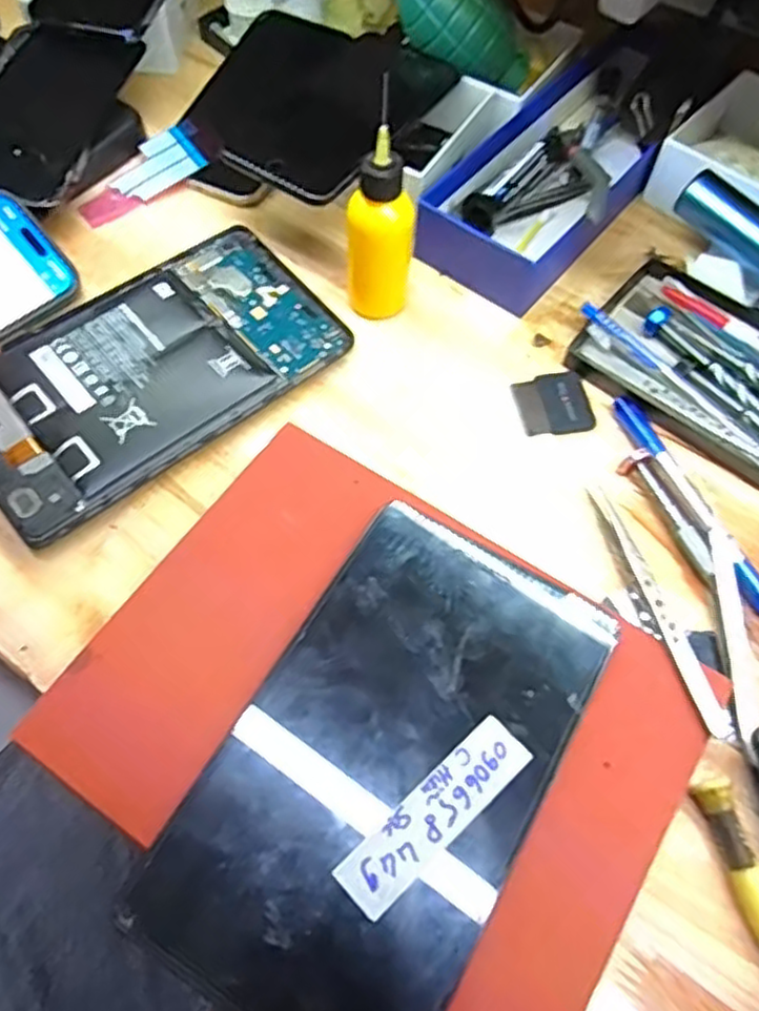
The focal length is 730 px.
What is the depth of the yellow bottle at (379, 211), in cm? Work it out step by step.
Edges: (386, 71), (384, 319)
Real span ≈ 13.2 cm
Span in pixels = √((386 − 384)² + (319 − 71)²) = 248 px
Depth = focal length × real span / span in pixels = 730 × 13.2 / 248 = 38.9 cm
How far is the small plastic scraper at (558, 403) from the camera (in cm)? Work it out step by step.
Edges: (520, 418), (587, 396)
Real span ≈ 3.9 cm
Span in pixels = √((587 − 520)² + (418 − 396)²) = 71 px
Depth = focal length × real span / span in pixels = 730 × 3.9 / 71 = 40.1 cm
